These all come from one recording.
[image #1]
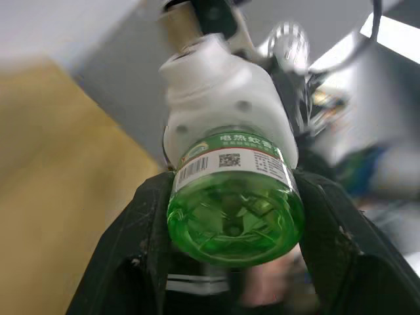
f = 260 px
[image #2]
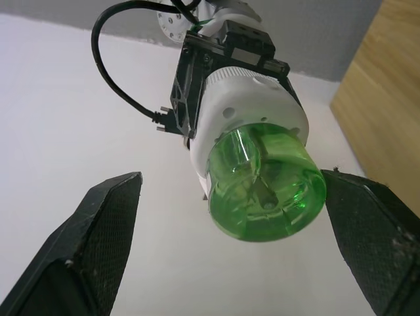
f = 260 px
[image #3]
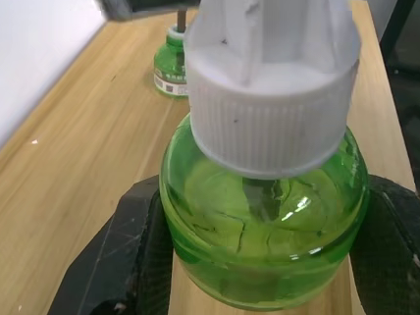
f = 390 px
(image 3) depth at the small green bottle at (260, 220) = 6.9 cm
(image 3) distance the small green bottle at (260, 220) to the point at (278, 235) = 0.4 cm
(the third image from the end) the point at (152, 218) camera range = 6.6 cm
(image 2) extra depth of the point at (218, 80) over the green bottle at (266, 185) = 2.3 cm
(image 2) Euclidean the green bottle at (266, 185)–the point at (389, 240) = 4.3 cm
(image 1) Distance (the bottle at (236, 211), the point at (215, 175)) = 1.3 cm
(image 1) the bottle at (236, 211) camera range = 7.3 cm
